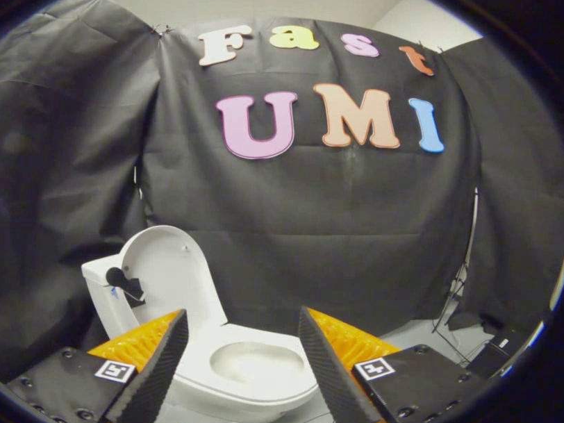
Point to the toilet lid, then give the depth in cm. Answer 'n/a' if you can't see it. (178, 279), 55.6 centimetres
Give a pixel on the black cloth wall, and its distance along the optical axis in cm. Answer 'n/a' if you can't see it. (319, 245), 83.4 centimetres
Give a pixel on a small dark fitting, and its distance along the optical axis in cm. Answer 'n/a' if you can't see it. (123, 283), 34.5 centimetres
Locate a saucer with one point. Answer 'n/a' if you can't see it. n/a
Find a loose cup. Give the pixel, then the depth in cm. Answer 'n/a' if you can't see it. n/a
